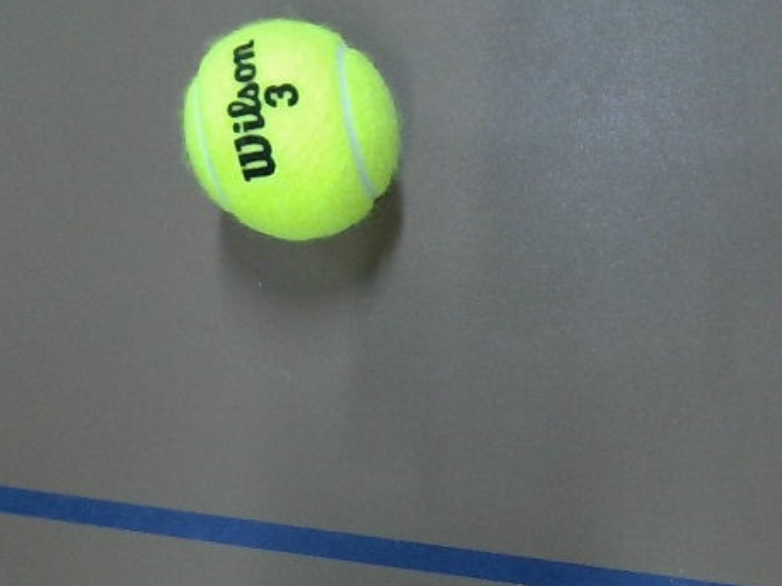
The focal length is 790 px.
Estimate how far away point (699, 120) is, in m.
0.29
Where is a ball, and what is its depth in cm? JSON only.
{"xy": [292, 125], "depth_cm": 23.4}
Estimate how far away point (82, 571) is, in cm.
29.5
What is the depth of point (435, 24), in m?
0.30
